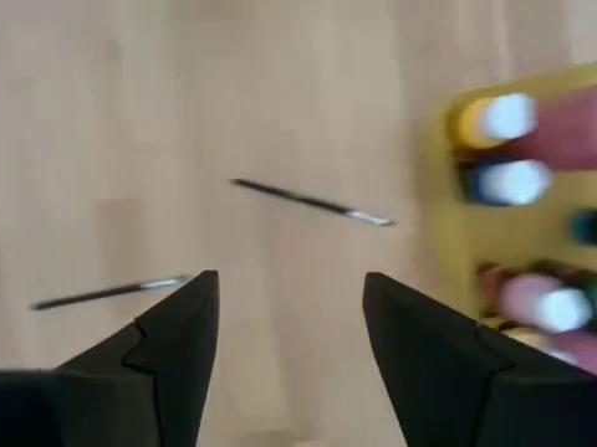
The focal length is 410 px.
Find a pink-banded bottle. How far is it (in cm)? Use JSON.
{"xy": [596, 132], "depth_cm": 20.8}
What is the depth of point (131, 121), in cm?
34.9
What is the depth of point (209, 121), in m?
0.35
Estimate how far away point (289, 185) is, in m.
0.35
